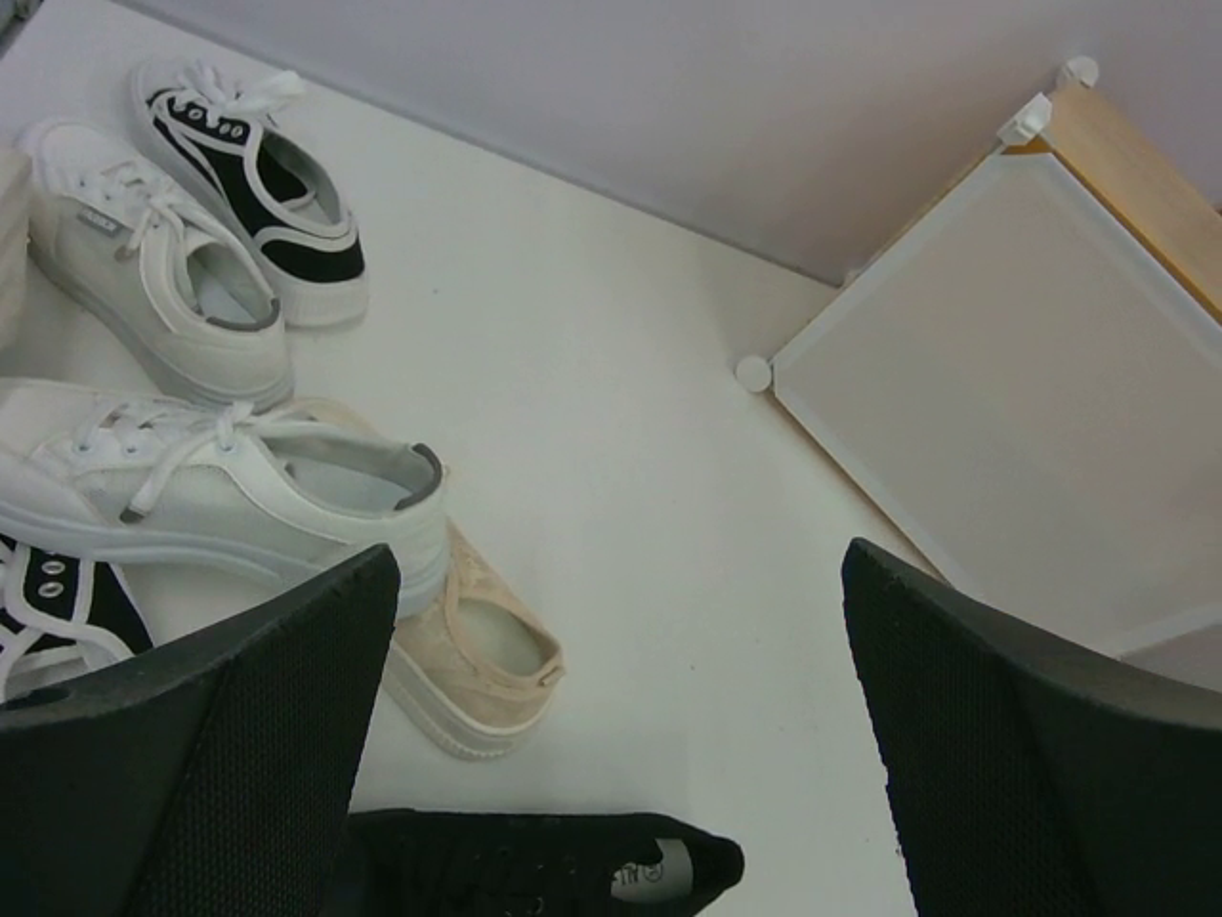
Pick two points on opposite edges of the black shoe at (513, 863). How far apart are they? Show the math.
Real size ≈ 19.6 cm
Edge pixels: (369, 863), (743, 863)
Size in the image = 743 − 369 = 374 px
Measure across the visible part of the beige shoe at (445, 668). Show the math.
Real size ≈ 9.2 cm
Edge pixels: (403, 707), (520, 603)
Size in the image = √((520 − 403)² + (707 − 603)²) = 157 px
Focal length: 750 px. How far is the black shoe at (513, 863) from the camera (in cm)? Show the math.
Distance from the camera = focal length × real size / size in the image = 750 × 19.6 / 374 = 39.3 cm
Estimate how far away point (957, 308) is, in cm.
59.2
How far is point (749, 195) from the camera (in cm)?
82.7
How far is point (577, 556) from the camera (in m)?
0.548
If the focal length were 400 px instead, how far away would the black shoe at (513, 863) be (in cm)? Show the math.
Distance from the camera = focal length × real size / size in the image = 400 × 19.6 / 374 = 21.0 cm
